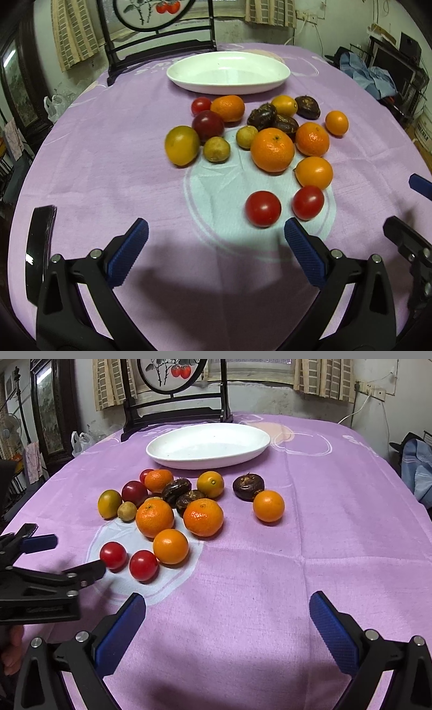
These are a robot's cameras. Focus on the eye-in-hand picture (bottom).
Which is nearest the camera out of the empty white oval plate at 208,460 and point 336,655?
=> point 336,655
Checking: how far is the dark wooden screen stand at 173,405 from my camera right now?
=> 106.9 cm
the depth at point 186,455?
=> 37.7 cm
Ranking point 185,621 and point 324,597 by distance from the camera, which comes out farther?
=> point 185,621
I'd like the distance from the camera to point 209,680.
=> 11.6 cm
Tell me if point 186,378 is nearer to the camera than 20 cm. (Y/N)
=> N
